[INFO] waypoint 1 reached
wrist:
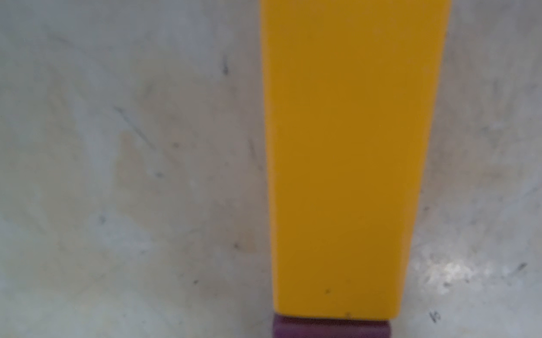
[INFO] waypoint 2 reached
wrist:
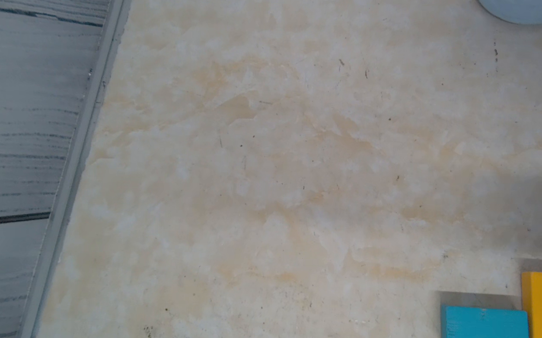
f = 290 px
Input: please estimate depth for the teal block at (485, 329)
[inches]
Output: 7.2 in
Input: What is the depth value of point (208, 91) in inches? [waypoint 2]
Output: 13.0 in
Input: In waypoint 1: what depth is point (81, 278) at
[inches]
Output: 3.4 in
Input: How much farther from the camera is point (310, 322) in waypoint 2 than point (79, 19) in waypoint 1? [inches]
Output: 6.4 in
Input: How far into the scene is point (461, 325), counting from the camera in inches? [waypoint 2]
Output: 7.4 in
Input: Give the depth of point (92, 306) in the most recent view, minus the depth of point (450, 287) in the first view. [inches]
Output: 8.7 in
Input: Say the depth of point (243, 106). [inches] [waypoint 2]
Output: 12.3 in
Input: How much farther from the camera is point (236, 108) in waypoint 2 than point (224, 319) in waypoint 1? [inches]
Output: 9.1 in
